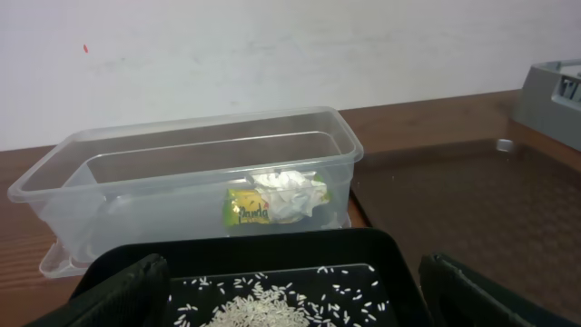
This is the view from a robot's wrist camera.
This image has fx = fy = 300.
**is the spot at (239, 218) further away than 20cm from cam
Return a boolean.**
true

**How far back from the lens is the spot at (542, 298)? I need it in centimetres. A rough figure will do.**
25

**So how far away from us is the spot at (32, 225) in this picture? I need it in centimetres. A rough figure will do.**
37

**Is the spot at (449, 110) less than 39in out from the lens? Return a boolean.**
true

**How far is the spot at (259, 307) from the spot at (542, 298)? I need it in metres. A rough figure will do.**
0.24

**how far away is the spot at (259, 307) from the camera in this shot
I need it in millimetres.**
256

